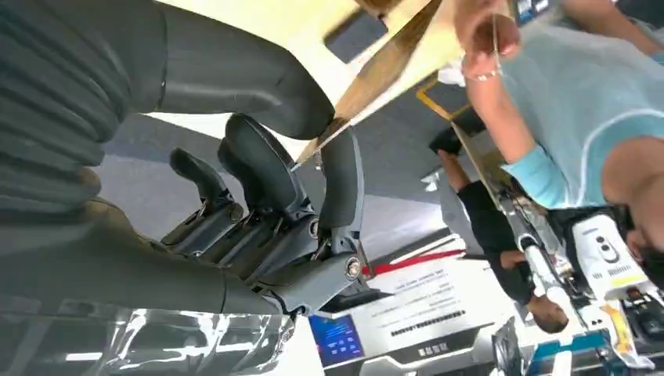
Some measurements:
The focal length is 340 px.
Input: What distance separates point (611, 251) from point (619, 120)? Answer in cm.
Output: ~109.5 cm
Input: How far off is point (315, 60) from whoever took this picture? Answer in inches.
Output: ~17.1 in
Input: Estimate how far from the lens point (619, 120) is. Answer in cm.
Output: ~67.4 cm
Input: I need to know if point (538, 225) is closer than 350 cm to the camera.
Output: yes
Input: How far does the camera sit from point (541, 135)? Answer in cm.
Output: ~78.5 cm
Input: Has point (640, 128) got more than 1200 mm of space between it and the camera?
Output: no
